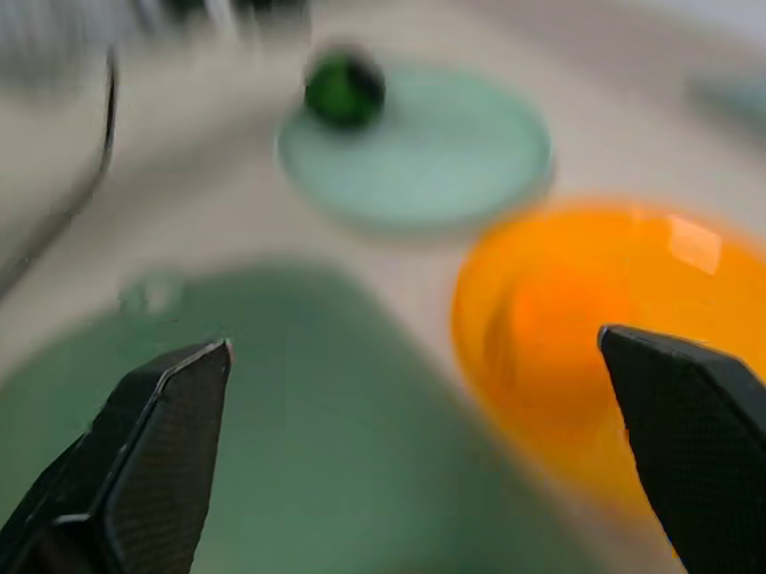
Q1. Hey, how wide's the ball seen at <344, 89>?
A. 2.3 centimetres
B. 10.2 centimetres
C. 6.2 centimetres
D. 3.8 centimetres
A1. C

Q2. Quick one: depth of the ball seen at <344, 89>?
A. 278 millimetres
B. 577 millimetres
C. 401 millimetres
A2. C

